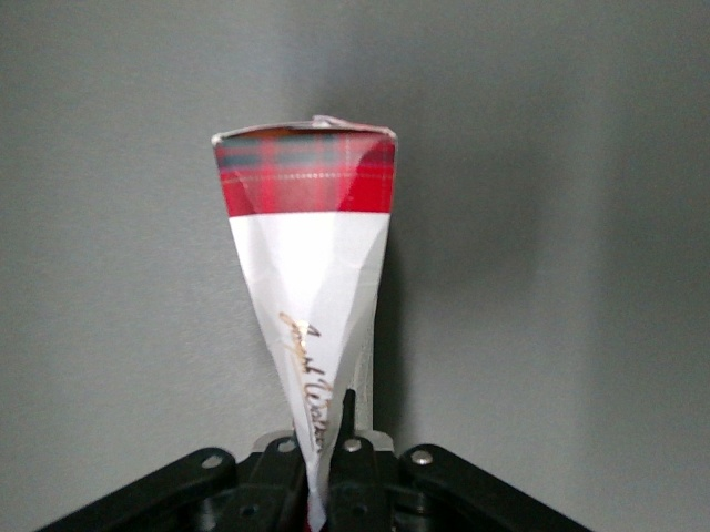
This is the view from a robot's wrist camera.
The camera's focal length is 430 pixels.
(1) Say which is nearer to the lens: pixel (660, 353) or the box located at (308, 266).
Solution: Looks like the box located at (308, 266).
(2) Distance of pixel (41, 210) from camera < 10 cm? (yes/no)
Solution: no
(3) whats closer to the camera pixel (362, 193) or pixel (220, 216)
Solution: I'd say pixel (362, 193).
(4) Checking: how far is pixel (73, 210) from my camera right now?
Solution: Roughly 19.8 cm from the viewpoint.
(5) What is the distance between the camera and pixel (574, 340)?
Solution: 21.0 cm, roughly.
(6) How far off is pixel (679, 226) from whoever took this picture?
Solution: 20.2 cm, roughly.
